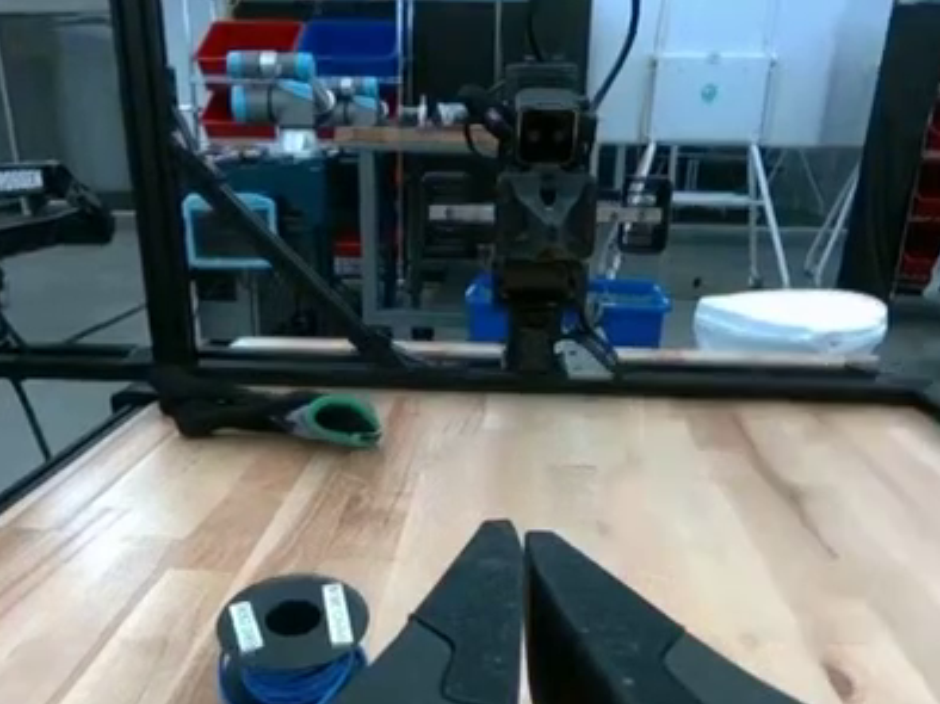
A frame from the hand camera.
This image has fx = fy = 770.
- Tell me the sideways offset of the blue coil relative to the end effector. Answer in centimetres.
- left by 7.8cm
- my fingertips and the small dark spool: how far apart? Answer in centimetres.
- 26.9cm
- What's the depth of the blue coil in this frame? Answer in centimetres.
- 32.4cm
